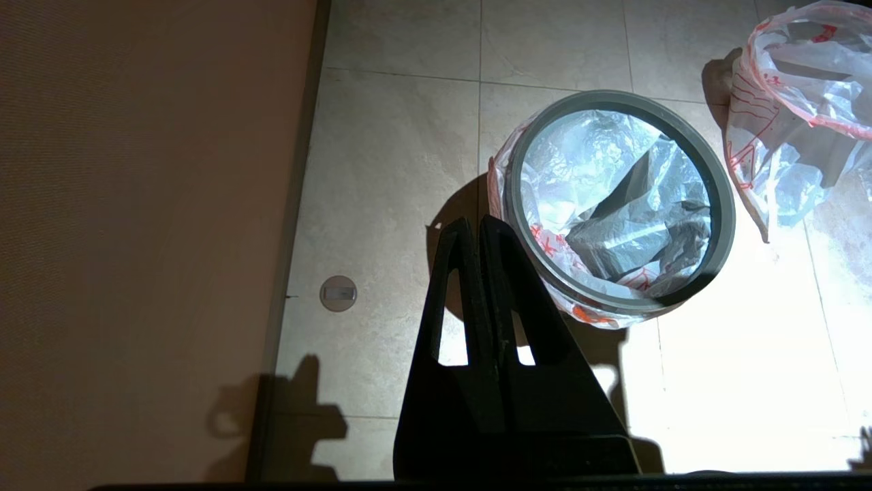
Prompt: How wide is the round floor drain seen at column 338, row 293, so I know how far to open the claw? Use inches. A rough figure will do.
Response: 2

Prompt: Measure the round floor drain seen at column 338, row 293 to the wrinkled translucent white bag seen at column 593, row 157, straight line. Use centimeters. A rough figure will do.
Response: 42

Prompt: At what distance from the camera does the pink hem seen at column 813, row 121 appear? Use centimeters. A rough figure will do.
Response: 70

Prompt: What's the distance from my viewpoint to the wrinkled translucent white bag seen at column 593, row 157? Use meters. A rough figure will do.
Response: 0.54

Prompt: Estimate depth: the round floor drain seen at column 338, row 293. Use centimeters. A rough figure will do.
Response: 70

